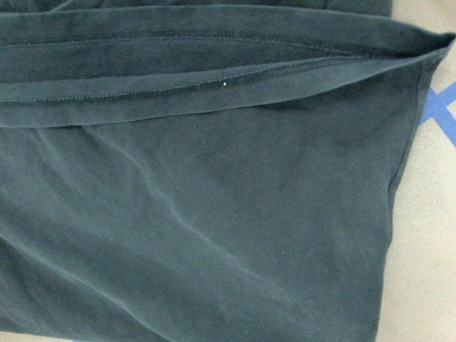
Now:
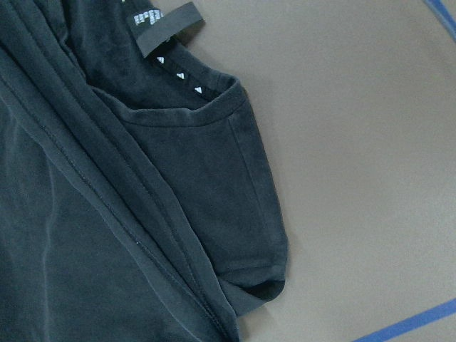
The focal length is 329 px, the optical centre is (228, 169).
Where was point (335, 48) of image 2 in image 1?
out of view
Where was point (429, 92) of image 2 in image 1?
out of view
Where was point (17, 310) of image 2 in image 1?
out of view
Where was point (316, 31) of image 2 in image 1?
out of view
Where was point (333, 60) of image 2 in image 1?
out of view
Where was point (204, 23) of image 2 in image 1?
out of view
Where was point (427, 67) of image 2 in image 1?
out of view
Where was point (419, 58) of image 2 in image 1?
out of view
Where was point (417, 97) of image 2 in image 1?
out of view
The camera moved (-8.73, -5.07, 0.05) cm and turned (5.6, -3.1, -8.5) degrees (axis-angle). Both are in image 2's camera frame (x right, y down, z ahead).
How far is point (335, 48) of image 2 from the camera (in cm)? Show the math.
In image 1: out of view, so can't triangulate
Depth by eye ≈ 23.0 cm
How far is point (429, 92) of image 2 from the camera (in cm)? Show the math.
In image 1: out of view, so can't triangulate
Depth by eye ≈ 22.0 cm
